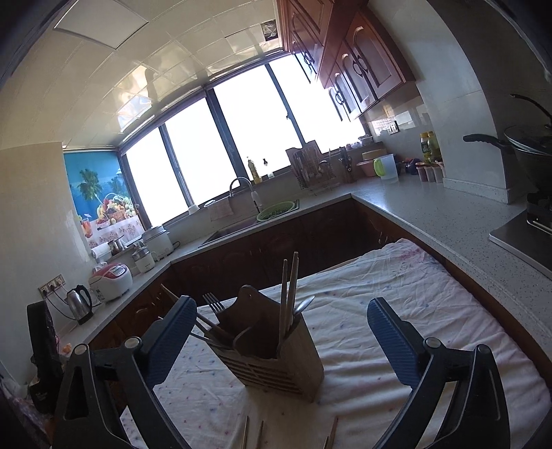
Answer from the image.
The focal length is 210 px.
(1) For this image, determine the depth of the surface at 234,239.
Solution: 138.9cm
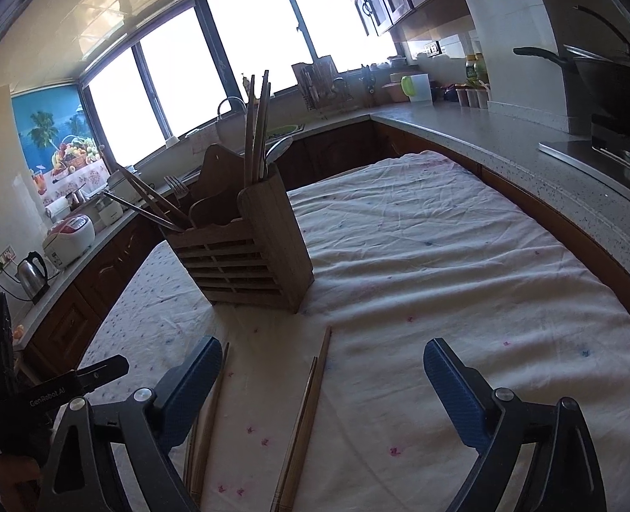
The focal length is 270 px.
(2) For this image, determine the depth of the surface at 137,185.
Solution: 25.2cm
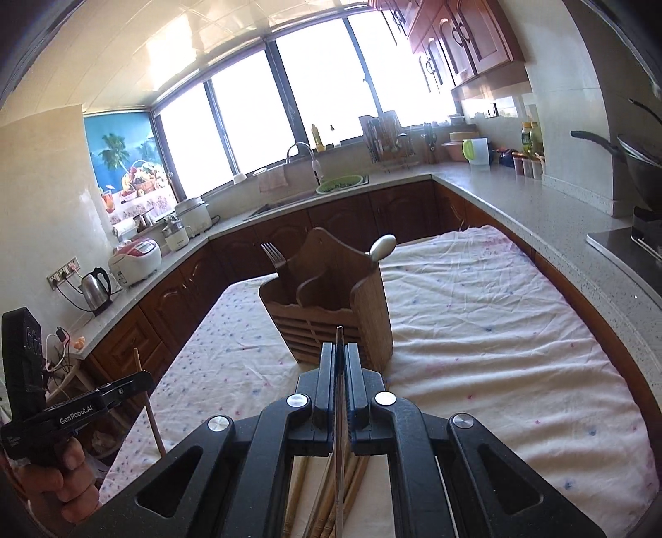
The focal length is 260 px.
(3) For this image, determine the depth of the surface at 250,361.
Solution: 40.4cm
